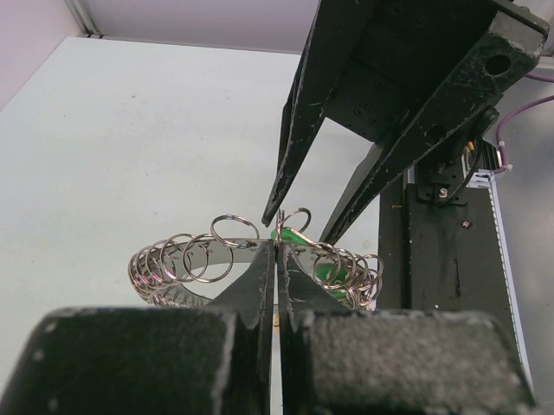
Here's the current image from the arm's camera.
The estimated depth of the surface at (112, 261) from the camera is 46 centimeters.
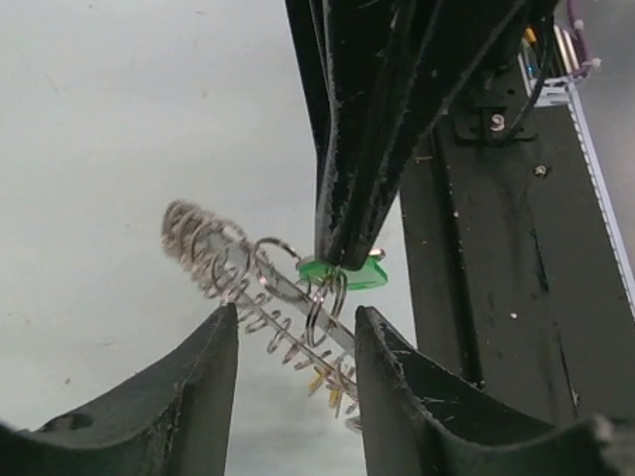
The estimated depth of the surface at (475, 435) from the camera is 7 centimeters.
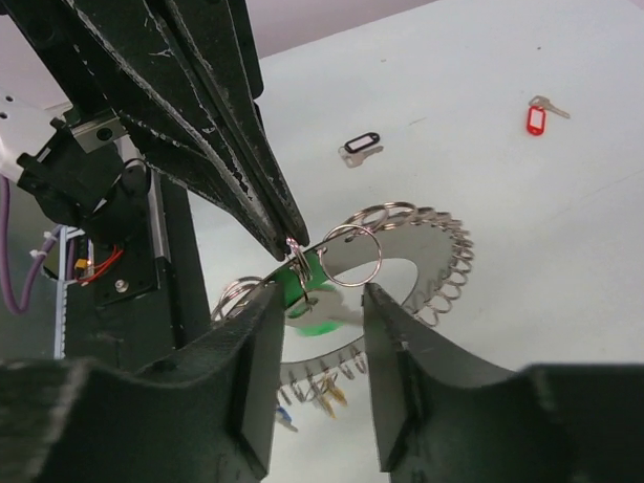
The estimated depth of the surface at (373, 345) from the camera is 12 centimeters.
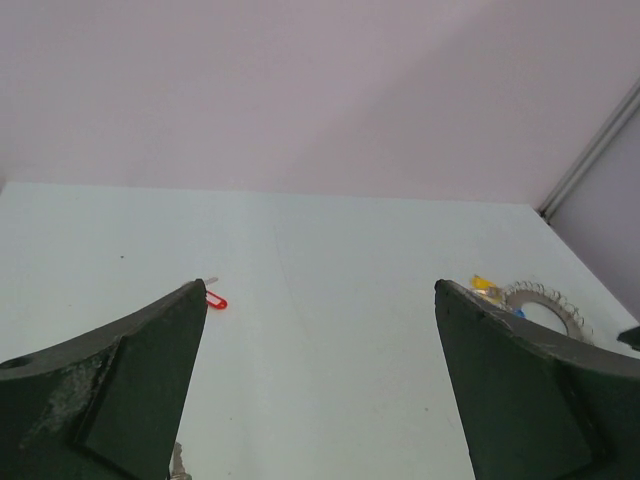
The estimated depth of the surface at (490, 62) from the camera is 69 centimeters.
